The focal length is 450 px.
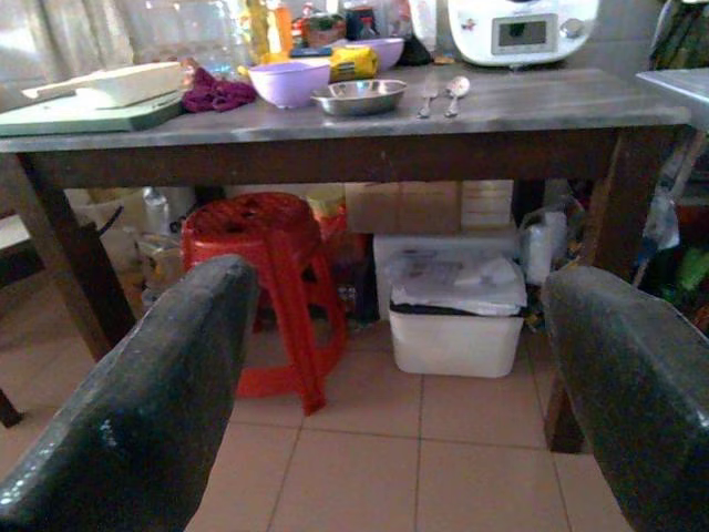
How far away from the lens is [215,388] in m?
0.075

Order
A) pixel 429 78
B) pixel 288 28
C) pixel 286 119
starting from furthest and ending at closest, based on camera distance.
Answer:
pixel 288 28 → pixel 429 78 → pixel 286 119

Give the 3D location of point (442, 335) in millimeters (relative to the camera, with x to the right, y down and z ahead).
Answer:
(207, 172, 1021)

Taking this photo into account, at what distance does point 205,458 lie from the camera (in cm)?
7.3

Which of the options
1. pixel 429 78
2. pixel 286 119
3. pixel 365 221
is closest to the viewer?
pixel 286 119

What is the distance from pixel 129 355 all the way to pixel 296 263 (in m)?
0.846

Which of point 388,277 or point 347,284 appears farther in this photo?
point 347,284

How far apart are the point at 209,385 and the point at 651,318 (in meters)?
0.073

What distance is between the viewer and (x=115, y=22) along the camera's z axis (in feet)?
3.878

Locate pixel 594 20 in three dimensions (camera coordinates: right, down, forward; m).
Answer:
(0.448, -0.442, 0.818)

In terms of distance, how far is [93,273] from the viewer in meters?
0.905

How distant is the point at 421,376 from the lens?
110.5 cm

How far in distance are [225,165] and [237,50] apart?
0.618 m

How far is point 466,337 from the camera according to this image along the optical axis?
1.010 m

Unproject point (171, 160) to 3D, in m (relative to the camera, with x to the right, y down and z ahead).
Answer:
(-0.277, -0.153, 0.683)

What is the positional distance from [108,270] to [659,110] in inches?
39.29

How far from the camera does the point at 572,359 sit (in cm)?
8.8

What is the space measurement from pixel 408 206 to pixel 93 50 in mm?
979

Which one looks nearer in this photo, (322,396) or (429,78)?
(429,78)

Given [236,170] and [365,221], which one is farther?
[365,221]

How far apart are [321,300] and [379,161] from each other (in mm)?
594

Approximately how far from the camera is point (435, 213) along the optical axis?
1.128m

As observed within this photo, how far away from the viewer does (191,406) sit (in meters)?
0.067
